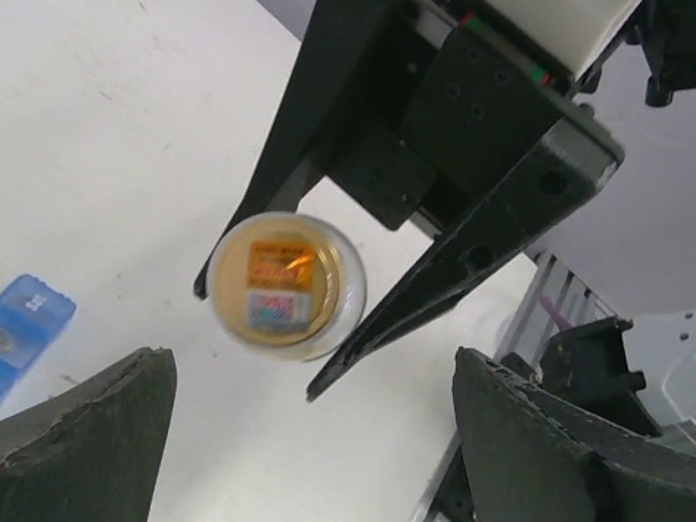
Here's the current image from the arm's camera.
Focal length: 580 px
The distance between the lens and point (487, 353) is 0.564m.
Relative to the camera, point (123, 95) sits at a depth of 0.502m.
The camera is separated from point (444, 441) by 0.470m.
